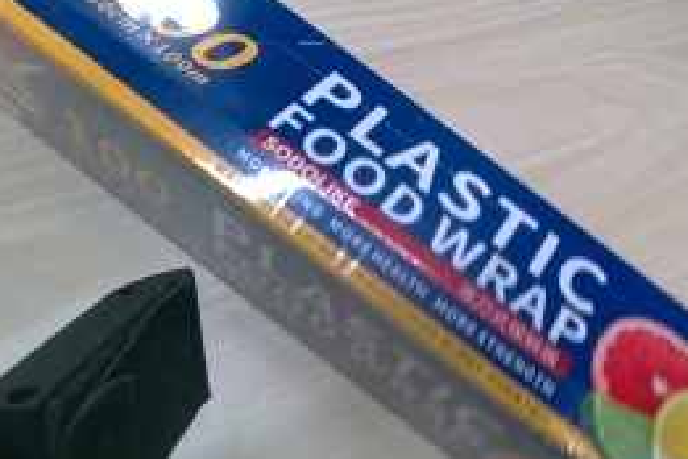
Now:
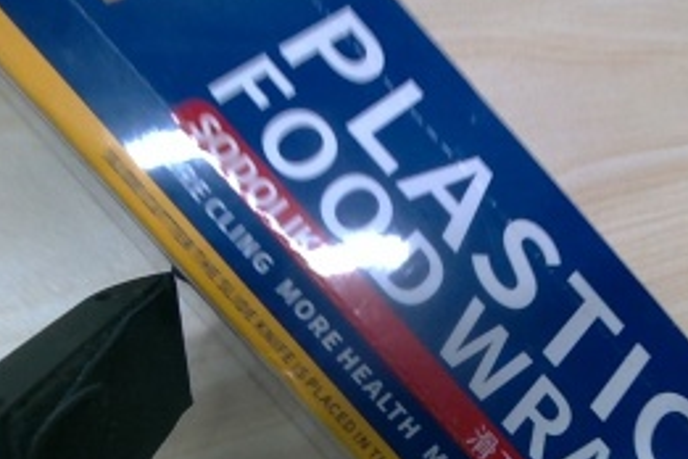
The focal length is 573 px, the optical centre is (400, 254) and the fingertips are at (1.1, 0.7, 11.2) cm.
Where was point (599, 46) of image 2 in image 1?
[499, 85]
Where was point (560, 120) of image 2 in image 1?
[482, 138]
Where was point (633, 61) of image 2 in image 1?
[526, 91]
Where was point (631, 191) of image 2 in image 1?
[544, 178]
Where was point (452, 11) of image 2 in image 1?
[392, 77]
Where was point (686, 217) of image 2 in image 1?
[589, 189]
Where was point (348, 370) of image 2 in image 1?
[379, 264]
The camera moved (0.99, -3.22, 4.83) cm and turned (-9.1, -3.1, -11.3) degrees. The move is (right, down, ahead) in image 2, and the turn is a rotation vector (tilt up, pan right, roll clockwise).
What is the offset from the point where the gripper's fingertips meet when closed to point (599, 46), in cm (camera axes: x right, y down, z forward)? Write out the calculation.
Same point in image 1: (499, 85)
Lens distortion: small
Without the rotation = (499, 85) rotated by (9.1, 3.1, 11.3) degrees = (581, 6)
Shift in y = 6 - 46 = -40 px
Pixels from centre = 6 - 254 = -248 px
Depth = (focal length × move down - pixels from centre × move ahead) / shift = (573 × (-3.22) - (-248) × 4.83) / (-40) = (-1845.06 - (-1197.84)) / (-40) = -647.22 / (-40) = 16.2 cm
Right of the camera = (x - centre x) × depth / focal length = (599 - 400) × 16.2 / 573 = 5.6 cm
Down from the camera = (y - centre y) × depth / focal length = (46 - 254) × 16.2 / 573 = -5.9 cm
From the fingertips = (right, down, depth) - fingertips = (5.6, -5.9, 16.2) - (1.1, 0.7, 11.2) = (4.5, -6.6, 5.0) cm
If I closed now, would that point be between the fingertips? no
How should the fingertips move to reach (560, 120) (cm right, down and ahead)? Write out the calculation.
Same point in image 1: (482, 138)
Lens distortion: small
Without the rotation = (482, 138) rotated by (9.1, 3.1, 11.3) degrees = (550, 61)
Shift in y = 61 - 120 = -59 px
Pixels from centre = 61 - 254 = -193 px
Depth = (focal length × move down - pixels from centre × move ahead) / shift = (573 × (-3.22) - (-193) × 4.83) / (-59) = (-1845.06 - (-932.19)) / (-59) = -912.87 / (-59) = 15.5 cm
Right of the camera = (x - centre x) × depth / focal length = (560 - 400) × 15.5 / 573 = 4.3 cm
Down from the camera = (y - centre y) × depth / focal length = (120 - 254) × 15.5 / 573 = -3.6 cm
From the fingertips = (right, down, depth) - fingertips = (4.3, -3.6, 15.5) - (1.1, 0.7, 11.2) = (3.2, -4.3, 4.3) cm
If I closed now, would that point be between the fingertips? no
